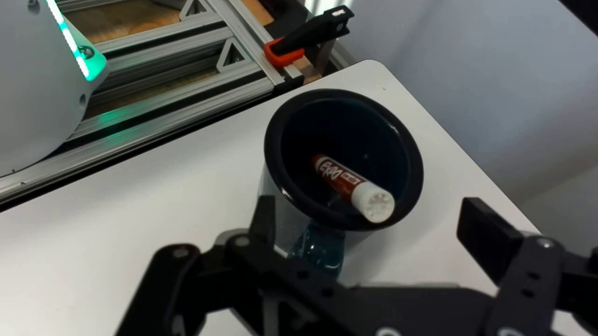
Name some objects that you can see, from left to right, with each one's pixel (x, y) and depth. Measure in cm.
1. dark blue mug: [314, 225]; 19.6 cm
2. black orange clamp: [331, 24]; 36.5 cm

